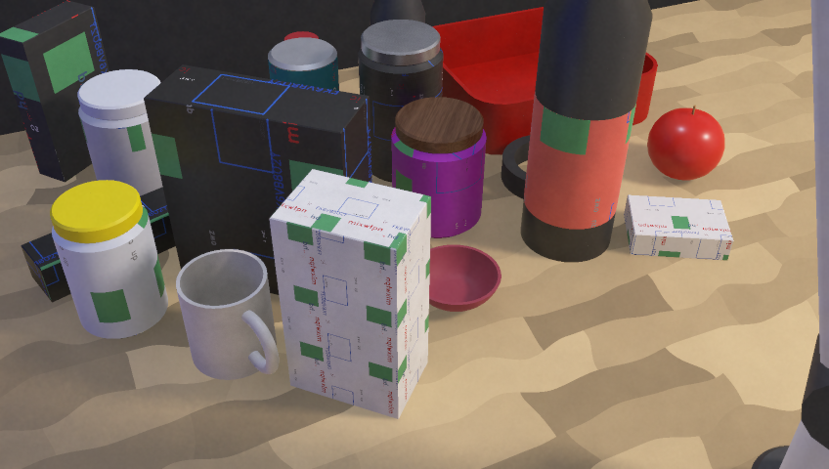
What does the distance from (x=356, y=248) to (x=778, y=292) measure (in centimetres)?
42.7

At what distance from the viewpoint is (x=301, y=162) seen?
0.665 metres

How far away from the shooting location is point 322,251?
57.8 cm

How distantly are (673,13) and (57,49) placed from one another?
855 millimetres

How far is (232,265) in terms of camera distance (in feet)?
2.299

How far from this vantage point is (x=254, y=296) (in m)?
0.651

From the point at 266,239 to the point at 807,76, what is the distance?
0.765 meters

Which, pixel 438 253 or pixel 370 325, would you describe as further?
pixel 438 253

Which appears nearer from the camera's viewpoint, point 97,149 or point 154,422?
point 154,422

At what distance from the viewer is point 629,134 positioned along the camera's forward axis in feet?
2.438

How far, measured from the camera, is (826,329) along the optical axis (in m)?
0.478

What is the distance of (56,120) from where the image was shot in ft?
2.851

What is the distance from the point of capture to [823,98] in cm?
40.8

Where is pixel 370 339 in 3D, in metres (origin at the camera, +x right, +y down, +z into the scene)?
(-0.031, 0.076, 0.613)

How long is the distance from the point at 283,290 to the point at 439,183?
224mm

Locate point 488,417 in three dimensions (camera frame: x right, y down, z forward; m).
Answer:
(0.057, 0.142, 0.659)

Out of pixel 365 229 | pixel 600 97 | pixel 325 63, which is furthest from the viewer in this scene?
pixel 325 63

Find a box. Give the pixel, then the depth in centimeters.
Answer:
(247, 153), 67.7 centimeters
